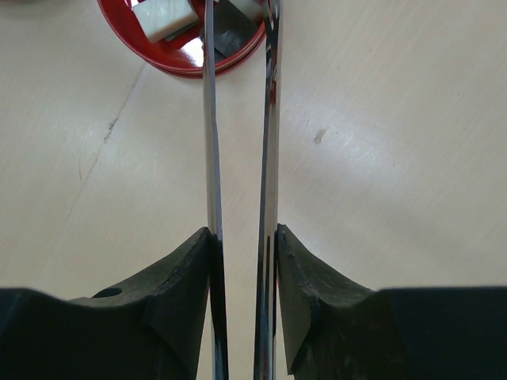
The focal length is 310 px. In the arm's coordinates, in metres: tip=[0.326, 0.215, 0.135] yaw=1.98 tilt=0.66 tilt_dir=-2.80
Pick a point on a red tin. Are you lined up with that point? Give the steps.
Red tin: at (170, 62)
Spot straight below the gripper: (242, 189)
Offset right in the picture ≈ -0.046 m
Offset up in the picture ≈ 0.091 m
Picture right, in the arm's axes = (cos(yaw), sin(yaw)) = (cos(1.98), sin(1.98)) = (-0.398, 0.917)
Picture up, in the arm's axes = (-sin(yaw), cos(yaw)) = (-0.917, -0.398)
Move = offset right × picture right + offset up × picture up = -0.046 × (-0.398, 0.917) + 0.091 × (-0.917, -0.398) = (-0.065, -0.078) m
Target = tip + move = (0.326, 0.215) + (-0.065, -0.078) = (0.261, 0.137) m
Distance to move = √((-0.065)² + (-0.078)²) = 0.102 m
Lined up (within 0.02 m)? 0.102 ≥ 0.02, so no
